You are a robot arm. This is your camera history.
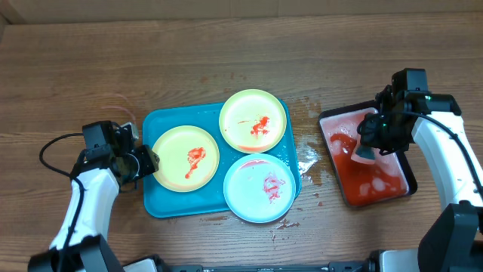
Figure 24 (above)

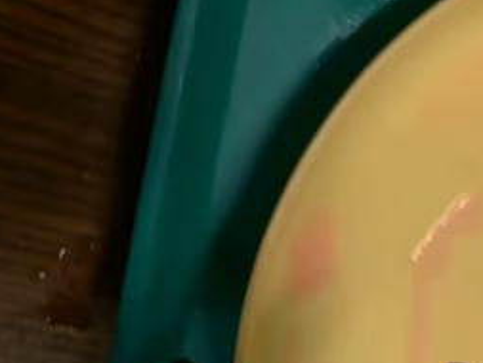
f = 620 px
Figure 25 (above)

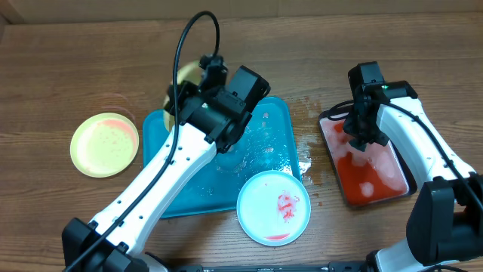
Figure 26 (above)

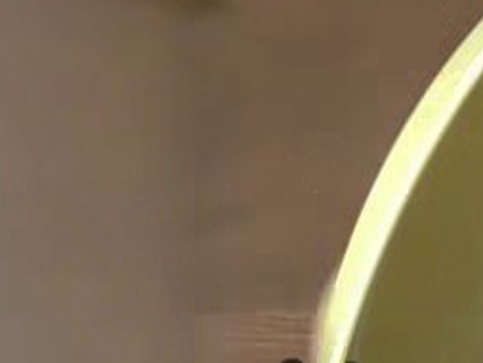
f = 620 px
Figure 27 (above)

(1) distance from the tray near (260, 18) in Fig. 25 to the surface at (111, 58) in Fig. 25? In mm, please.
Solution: 30 millimeters
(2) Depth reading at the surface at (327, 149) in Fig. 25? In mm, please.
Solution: Close to 123 millimeters.
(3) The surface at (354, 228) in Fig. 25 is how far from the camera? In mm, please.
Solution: I'd estimate 132 millimeters.
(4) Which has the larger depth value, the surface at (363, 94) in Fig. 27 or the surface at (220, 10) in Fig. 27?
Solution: The surface at (220, 10) in Fig. 27 is deeper.
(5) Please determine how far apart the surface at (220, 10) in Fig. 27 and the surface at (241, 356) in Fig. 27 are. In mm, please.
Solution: Around 410 millimeters, point to point.
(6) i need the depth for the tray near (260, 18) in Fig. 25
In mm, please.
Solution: About 126 millimeters from the camera.
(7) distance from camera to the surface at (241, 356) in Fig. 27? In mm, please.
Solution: Its depth is about 626 millimeters.
